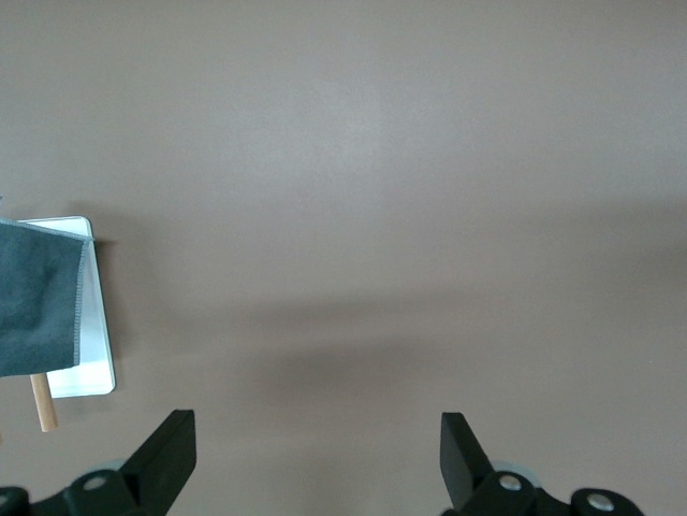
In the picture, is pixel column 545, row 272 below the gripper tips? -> No.
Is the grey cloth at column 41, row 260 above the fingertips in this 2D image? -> Yes.
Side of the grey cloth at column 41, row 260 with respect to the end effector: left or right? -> That's left.
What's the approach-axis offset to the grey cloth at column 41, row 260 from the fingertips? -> 29.0cm from the fingertips.
